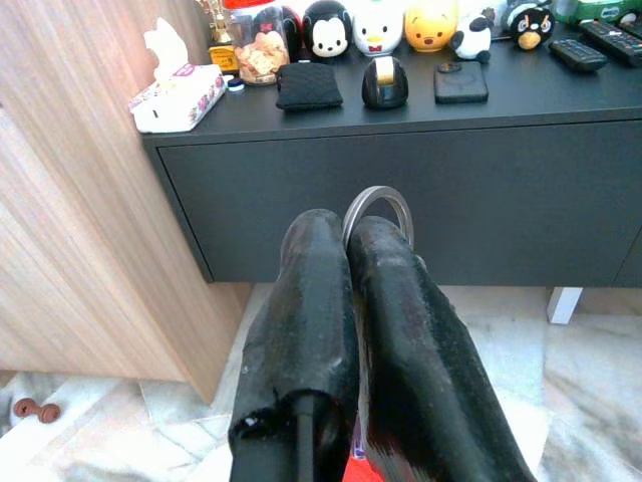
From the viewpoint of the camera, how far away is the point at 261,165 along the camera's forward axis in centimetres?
67.0

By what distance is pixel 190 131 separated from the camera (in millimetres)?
659

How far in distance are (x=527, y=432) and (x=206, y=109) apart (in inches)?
33.35

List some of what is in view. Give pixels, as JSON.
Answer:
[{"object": "silver key ring", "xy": [377, 194]}]

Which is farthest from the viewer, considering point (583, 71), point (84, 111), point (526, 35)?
point (526, 35)

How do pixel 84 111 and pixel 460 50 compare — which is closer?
pixel 84 111

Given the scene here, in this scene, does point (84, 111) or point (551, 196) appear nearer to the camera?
point (84, 111)

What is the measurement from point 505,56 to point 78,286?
840 millimetres

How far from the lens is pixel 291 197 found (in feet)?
2.311

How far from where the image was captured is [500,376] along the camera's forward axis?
2.840 ft

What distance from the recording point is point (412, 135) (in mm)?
602

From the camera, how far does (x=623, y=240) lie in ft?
2.189

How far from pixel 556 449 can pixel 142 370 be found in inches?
32.46

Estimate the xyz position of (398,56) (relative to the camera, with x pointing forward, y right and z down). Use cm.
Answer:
(80.0, 15.4, -35.5)

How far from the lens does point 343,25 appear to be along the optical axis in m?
0.800

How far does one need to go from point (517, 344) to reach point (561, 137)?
524 millimetres

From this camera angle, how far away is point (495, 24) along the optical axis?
32.04 inches

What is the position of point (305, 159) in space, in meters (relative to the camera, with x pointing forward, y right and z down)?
(0.653, -0.025, -0.124)
